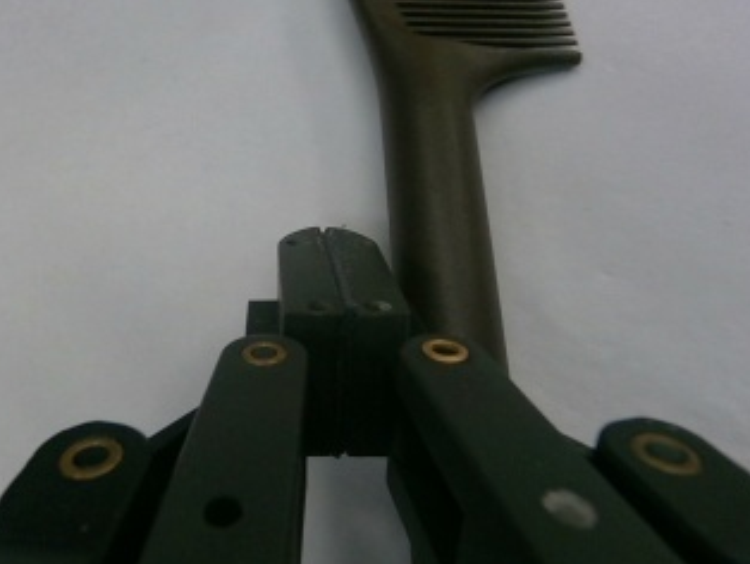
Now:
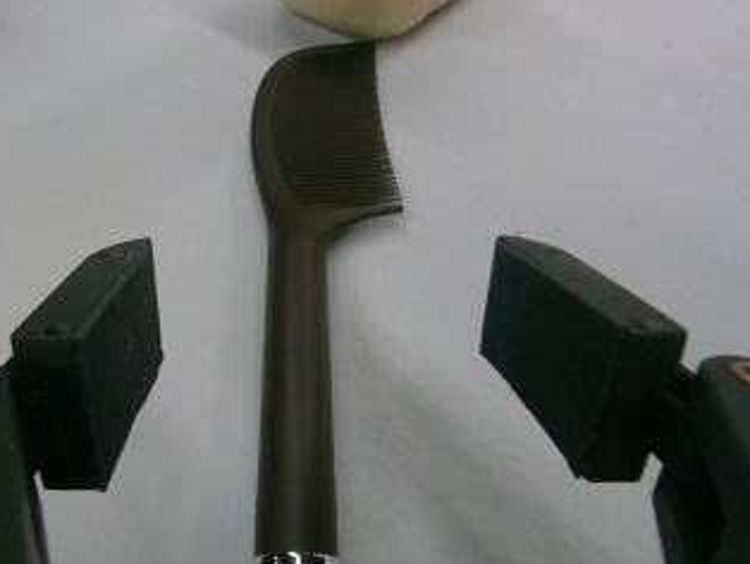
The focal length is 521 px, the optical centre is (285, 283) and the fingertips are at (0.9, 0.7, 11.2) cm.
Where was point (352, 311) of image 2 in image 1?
[511, 200]
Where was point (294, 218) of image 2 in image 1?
[418, 61]
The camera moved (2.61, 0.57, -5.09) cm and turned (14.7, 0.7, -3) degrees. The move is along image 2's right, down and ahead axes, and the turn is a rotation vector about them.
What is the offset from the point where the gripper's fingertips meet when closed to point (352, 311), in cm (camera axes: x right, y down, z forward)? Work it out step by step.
Same point in image 1: (511, 200)
Lens distortion: small
Without the rotation = (511, 200) rotated by (-14.7, -0.7, 3) degrees = (503, 346)
Parallax in x = 503 - 352 = 151 px
Pixels from centre = 503 - 285 = 218 px
Depth = (focal length * move right - pixels from centre * move ahead) / parallax = (521 * 2.61 - 218 * (-5.09)) / 151 = (1359.81 - (-1109.62)) / 151 = 2469.43 / 151 = 16.4 cm
Right of the camera = (x - centre x) * depth / focal length = (352 - 285) * 16.4 / 521 = 2.1 cm
Down from the camera = (y - centre y) * depth / focal length = (311 - 283) * 16.4 / 521 = 0.9 cm
Offset = (right, down, depth) - fingertips = (2.1, 0.9, 16.4) - (0.9, 0.7, 11.2) = (1.2, 0.2, 5.2) cm
Would the fingertips close on that exact spot? no
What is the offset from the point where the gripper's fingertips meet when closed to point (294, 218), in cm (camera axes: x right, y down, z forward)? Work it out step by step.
Same point in image 1: (418, 61)
Lens distortion: small
Without the rotation = (418, 61) rotated by (-14.7, -0.7, 3) degrees = (410, 213)
Parallax in x = 410 - 294 = 116 px
Pixels from centre = 410 - 285 = 125 px
Depth = (focal length * move right - pixels from centre * move ahead) / parallax = (521 * 2.61 - 125 * (-5.09)) / 116 = (1359.81 - (-636.25)) / 116 = 1996.06 / 116 = 17.2 cm
Right of the camera = (x - centre x) * depth / focal length = (294 - 285) * 17.2 / 521 = 0.3 cm
Down from the camera = (y - centre y) * depth / focal length = (218 - 283) * 17.2 / 521 = -2.1 cm
Offset = (right, down, depth) - fingertips = (0.3, -2.1, 17.2) - (0.9, 0.7, 11.2) = (-0.6, -2.8, 6.0) cm
Would the fingertips close on that exact spot? no
